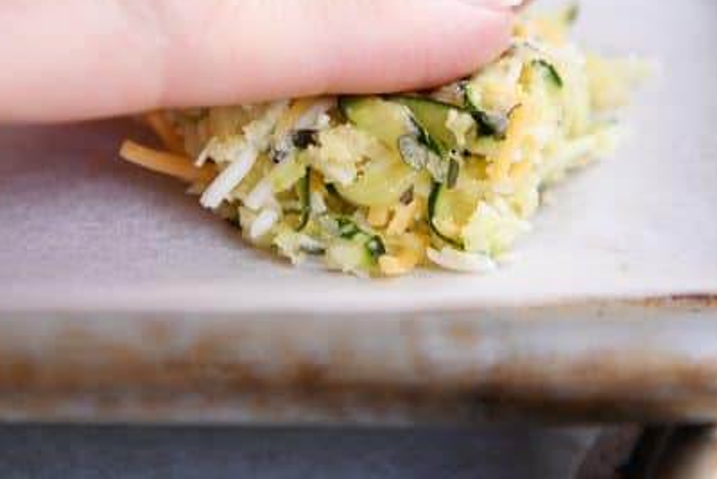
**I'm curious how long the shredded zucchini @ column 406, row 158 is. [inches] A rough figure will do.**
around 3 inches

**How far into the scene is the shredded zucchini @ column 406, row 158, counting from the camera, in inches? A rough figure will do.**
around 12 inches

